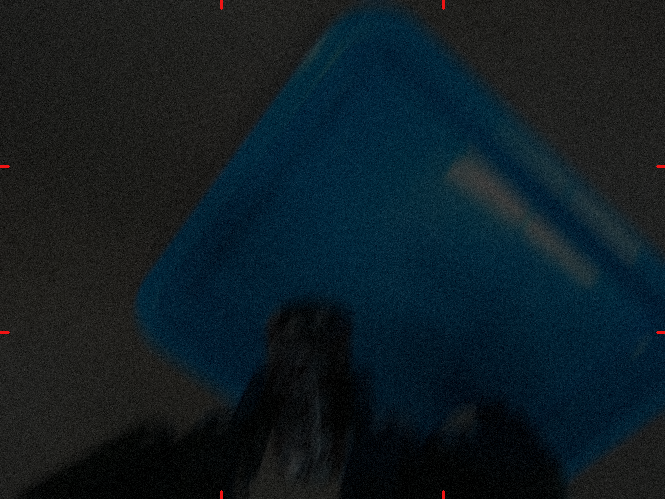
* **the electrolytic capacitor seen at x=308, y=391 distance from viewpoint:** 13.3 cm
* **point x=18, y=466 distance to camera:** 35.8 cm
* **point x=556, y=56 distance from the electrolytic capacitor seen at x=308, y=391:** 24.4 cm
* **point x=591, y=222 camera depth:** 23.8 cm
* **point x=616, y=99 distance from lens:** 24.7 cm
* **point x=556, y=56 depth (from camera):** 24.2 cm
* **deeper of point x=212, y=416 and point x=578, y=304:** point x=578, y=304
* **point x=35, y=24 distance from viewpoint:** 25.1 cm
